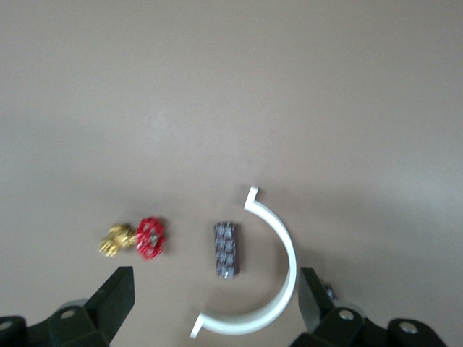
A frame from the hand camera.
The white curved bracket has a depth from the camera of 33.9 cm.
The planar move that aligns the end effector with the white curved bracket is 2.8 cm right and 13.1 cm down.
